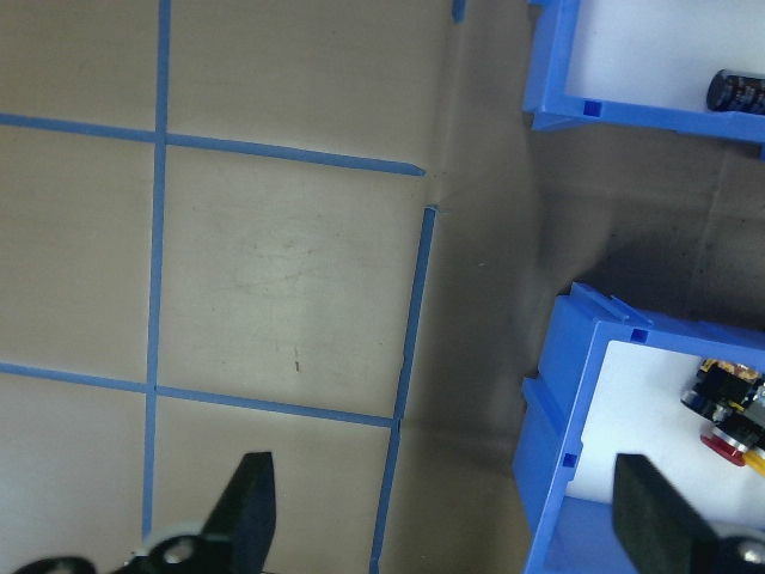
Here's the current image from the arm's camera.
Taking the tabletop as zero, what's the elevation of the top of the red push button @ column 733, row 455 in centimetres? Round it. It reaches 6 centimetres.
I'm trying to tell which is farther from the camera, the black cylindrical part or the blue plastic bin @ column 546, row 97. Farther: the black cylindrical part
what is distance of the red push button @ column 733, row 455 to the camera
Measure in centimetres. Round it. Looks like 46 centimetres.
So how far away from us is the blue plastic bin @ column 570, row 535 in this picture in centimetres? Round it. It's roughly 45 centimetres from the lens.
